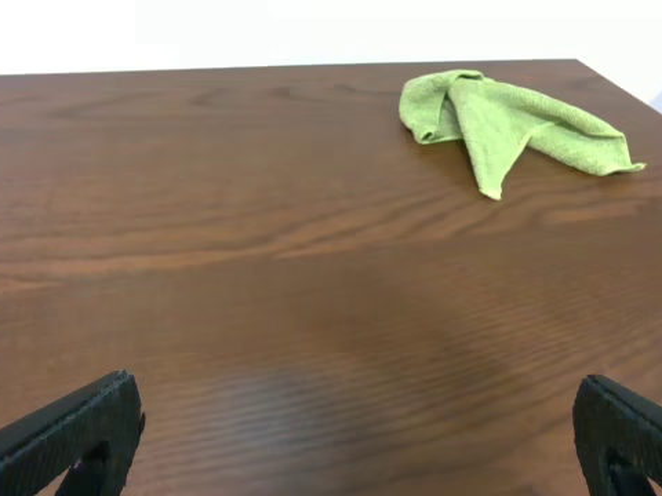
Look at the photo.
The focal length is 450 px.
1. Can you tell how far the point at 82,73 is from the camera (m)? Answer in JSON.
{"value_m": 0.530}
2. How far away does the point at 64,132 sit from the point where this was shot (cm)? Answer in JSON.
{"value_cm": 43.4}
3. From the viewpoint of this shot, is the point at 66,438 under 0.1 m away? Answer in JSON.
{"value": true}
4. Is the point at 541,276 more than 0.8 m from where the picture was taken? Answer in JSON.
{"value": false}
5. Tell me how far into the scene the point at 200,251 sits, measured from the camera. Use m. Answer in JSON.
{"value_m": 0.326}
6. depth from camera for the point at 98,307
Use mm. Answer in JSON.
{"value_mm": 286}
